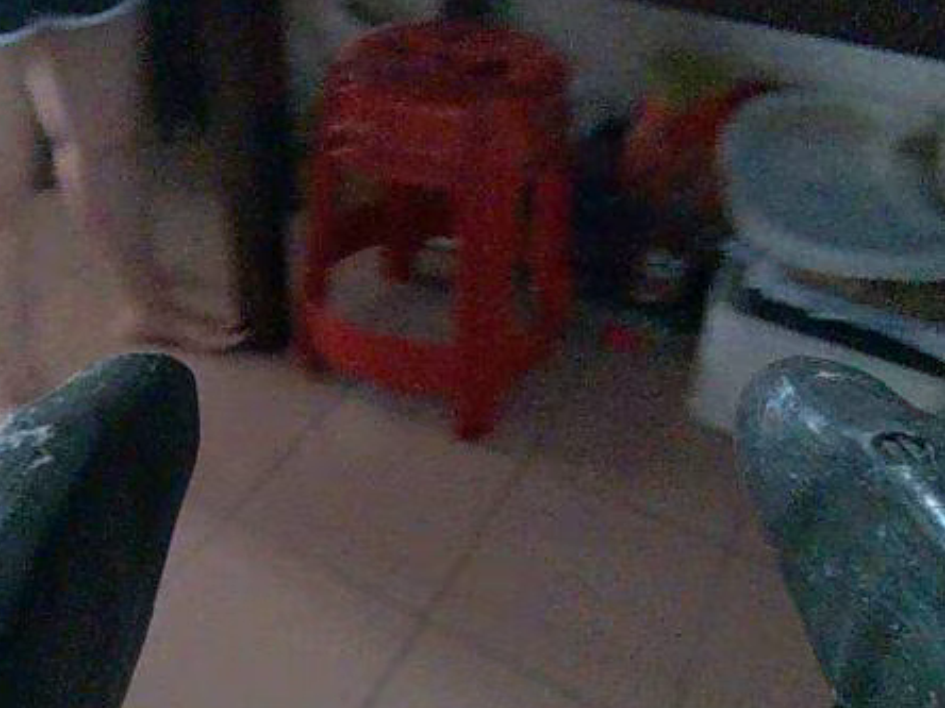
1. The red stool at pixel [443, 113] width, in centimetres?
My estimate is 32.6 cm.
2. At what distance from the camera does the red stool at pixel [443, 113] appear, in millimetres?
That's 904 mm.
